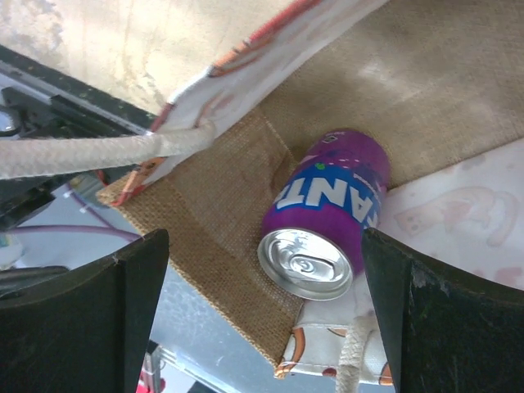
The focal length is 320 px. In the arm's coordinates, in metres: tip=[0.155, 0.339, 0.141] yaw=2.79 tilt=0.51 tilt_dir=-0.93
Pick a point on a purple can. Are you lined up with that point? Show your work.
Purple can: at (315, 221)
Where the gripper would land: (295, 190)
Gap right in the picture ≈ 0.017 m
Gap up in the picture ≈ -0.005 m
Picture right, in the arm's axes = (cos(yaw), sin(yaw)) = (cos(2.79), sin(2.79)) = (-0.939, 0.344)
Picture up, in the arm's axes = (-sin(yaw), cos(yaw)) = (-0.344, -0.939)
Move = gap right × picture right + gap up × picture up = 0.017 × (-0.939, 0.344) + (-0.005) × (-0.344, -0.939) = (-0.014, 0.011) m
Target = tip + move = (0.155, 0.339) + (-0.014, 0.011) = (0.141, 0.350) m
Distance to move = √((-0.014)² + 0.011²) = 0.018 m
Lined up (within 0.02 m)? 0.018 < 0.02, so yes
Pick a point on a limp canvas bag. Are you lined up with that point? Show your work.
Limp canvas bag: at (421, 74)
Where the gripper would land: (295, 190)
Gap right in the picture ≈ 0.048 m
Gap up in the picture ≈ 0.047 m
Picture right, in the arm's axes = (cos(yaw), sin(yaw)) = (cos(2.79), sin(2.79)) = (-0.939, 0.344)
Picture up, in the arm's axes = (-sin(yaw), cos(yaw)) = (-0.344, -0.939)
Move = gap right × picture right + gap up × picture up = 0.048 × (-0.939, 0.344) + 0.047 × (-0.344, -0.939) = (-0.061, -0.028) m
Target = tip + move = (0.155, 0.339) + (-0.061, -0.028) = (0.094, 0.311) m
Distance to move = √((-0.061)² + (-0.028)²) = 0.067 m
Lined up (within 0.02 m)? 0.067 ≥ 0.02, so no
